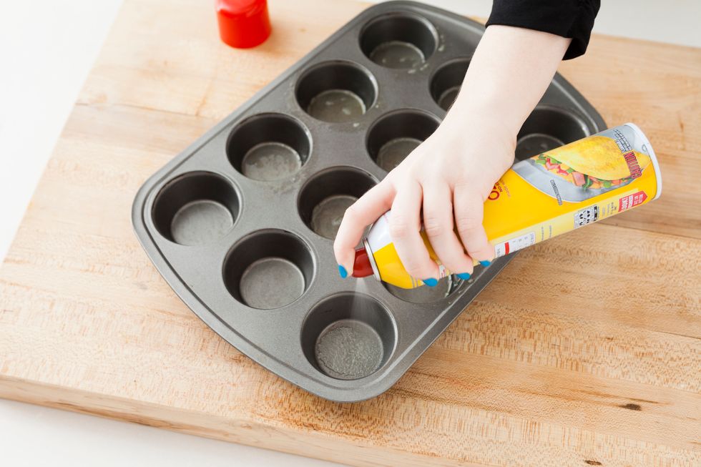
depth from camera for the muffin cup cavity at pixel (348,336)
77.2cm
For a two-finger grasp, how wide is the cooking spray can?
5.2cm
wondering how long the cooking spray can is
20.8cm
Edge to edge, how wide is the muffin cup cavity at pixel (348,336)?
7.0cm
